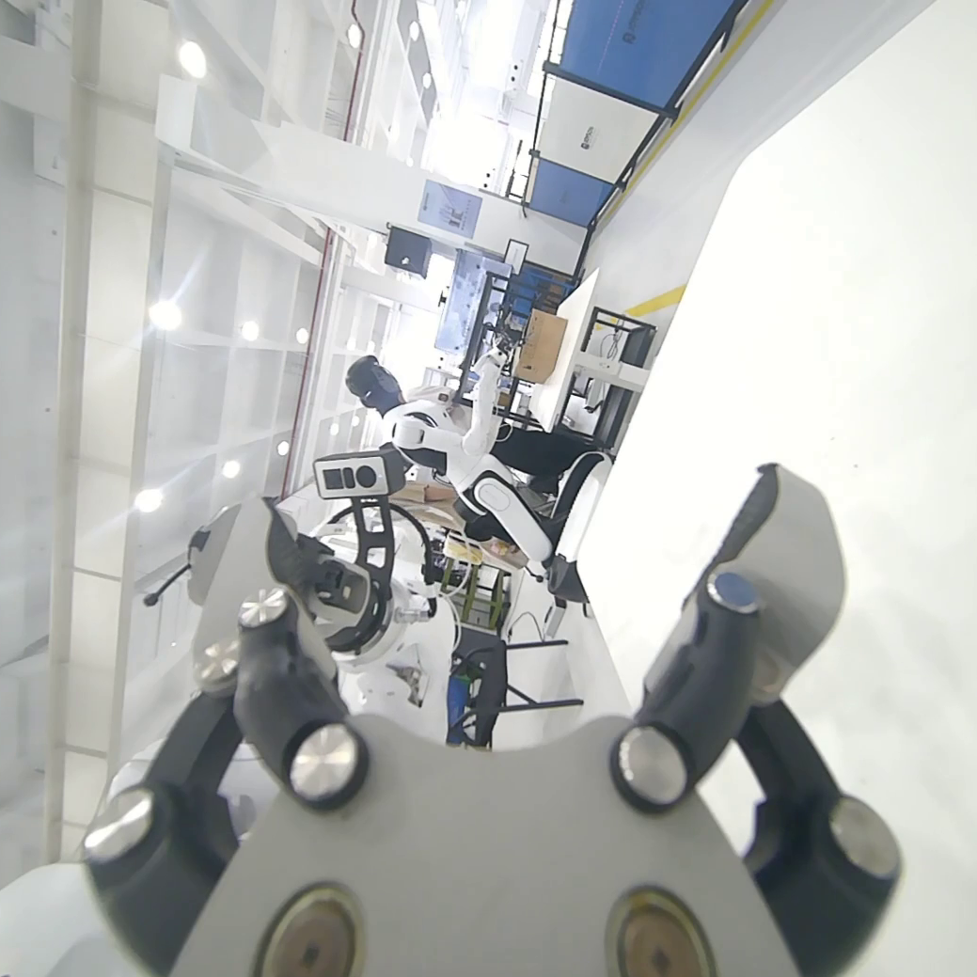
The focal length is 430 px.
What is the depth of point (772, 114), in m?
1.72
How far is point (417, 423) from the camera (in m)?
1.75
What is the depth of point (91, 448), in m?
3.52
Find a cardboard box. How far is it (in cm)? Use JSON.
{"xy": [545, 329], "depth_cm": 177.9}
